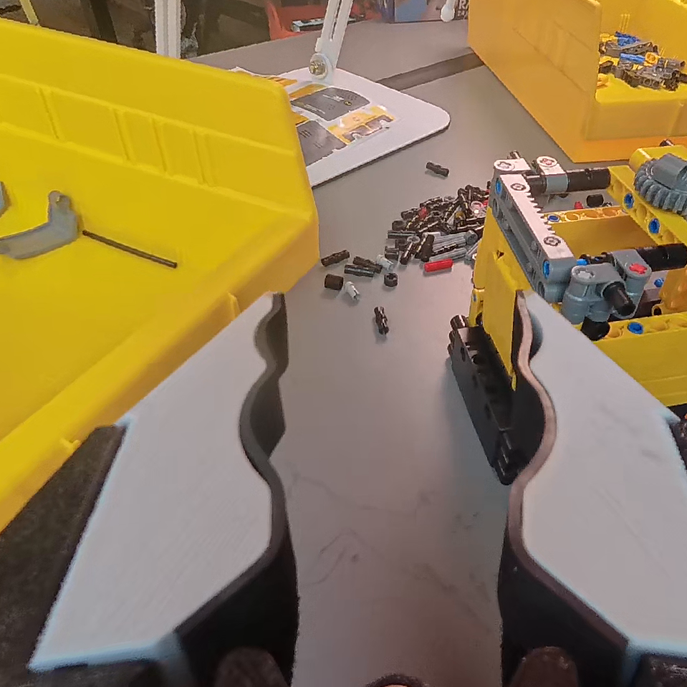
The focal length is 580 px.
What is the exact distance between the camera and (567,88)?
38.6 cm

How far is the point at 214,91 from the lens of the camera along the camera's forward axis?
25.2cm

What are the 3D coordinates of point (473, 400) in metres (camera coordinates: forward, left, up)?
(0.231, -0.056, -0.024)

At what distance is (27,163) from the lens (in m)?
0.340

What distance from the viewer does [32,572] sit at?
0.242 ft

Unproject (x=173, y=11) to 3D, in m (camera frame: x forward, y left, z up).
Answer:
(0.349, 0.092, 0.189)

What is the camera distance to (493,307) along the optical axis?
0.707 feet

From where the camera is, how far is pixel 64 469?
0.090 m

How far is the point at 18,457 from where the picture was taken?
173mm

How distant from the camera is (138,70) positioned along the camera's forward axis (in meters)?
0.266

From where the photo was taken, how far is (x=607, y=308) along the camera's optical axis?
0.519 feet

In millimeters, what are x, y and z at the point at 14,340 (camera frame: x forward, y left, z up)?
(281, 144, 1)
